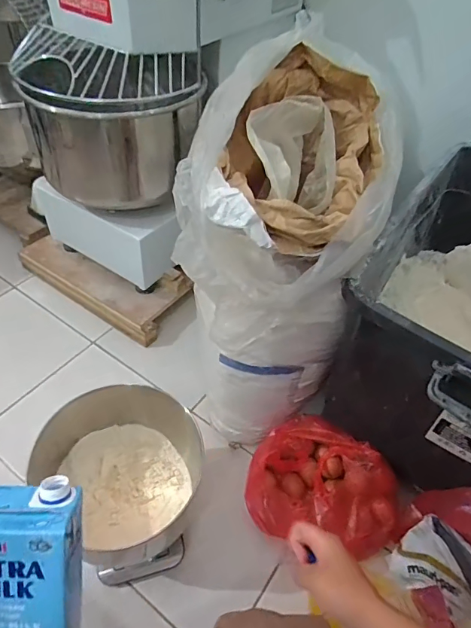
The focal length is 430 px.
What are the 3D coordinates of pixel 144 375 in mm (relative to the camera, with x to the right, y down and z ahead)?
(-209, 142, 989)

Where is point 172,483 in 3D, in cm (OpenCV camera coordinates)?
(-10.3, 27.9, 70.5)

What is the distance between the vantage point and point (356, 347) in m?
0.69

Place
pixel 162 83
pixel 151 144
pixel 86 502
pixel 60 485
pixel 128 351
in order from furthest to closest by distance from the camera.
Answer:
1. pixel 128 351
2. pixel 151 144
3. pixel 162 83
4. pixel 86 502
5. pixel 60 485

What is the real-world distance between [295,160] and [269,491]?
0.55 metres

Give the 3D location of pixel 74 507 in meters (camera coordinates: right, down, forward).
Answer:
(-0.131, 0.158, 0.350)

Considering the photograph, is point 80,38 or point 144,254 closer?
point 80,38

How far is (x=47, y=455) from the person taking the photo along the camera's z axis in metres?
0.64

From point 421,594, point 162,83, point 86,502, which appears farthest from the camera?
point 162,83

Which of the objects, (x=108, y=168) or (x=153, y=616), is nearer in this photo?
(x=153, y=616)

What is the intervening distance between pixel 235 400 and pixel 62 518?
505mm

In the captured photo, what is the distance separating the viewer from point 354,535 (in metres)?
0.67

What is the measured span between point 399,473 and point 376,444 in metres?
0.07

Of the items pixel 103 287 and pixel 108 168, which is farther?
pixel 103 287

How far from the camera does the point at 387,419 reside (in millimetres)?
722

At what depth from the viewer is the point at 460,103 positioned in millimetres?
990

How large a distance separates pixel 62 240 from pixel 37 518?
896mm

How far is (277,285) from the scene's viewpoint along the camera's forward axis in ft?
1.85

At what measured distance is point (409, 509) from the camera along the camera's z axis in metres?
0.76

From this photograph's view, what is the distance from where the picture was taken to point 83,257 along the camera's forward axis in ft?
3.55

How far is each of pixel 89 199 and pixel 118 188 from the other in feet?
0.23

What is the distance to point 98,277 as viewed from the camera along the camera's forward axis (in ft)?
3.46

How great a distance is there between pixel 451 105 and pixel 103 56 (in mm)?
789
